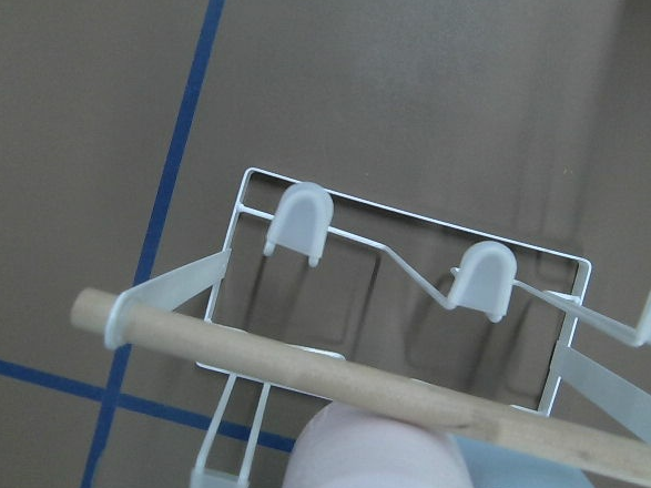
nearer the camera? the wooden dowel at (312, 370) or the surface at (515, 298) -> It's the wooden dowel at (312, 370).
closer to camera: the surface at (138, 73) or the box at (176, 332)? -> I can't spot any box.
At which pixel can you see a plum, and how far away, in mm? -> I'd need a view that shows the plum, and this one doesn't.
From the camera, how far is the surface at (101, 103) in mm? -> Looks like 336 mm.
